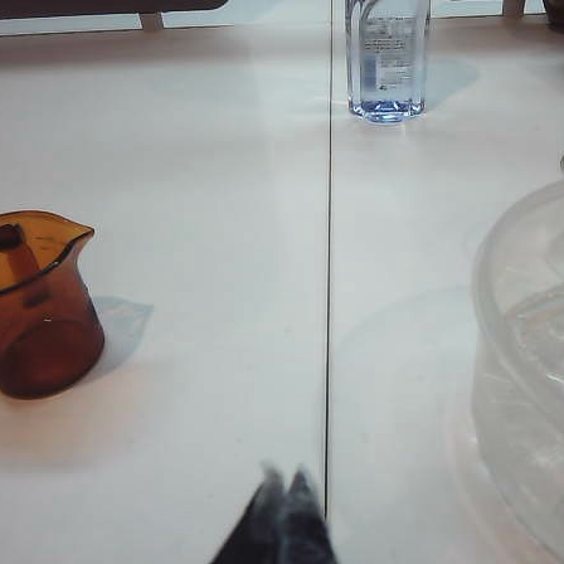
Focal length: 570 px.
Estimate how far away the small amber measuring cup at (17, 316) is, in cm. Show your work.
Actual size ≈ 7.9 cm
Opposite edges: (8, 213), (25, 396)
Size in pixels = √((25 − 8)² + (396 − 213)²) = 184 px
Depth = focal length × actual size / size in pixels = 570 × 7.9 / 184 = 24.5 cm
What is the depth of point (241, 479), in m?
0.216
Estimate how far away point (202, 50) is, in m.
0.586
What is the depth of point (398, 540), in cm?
19.6
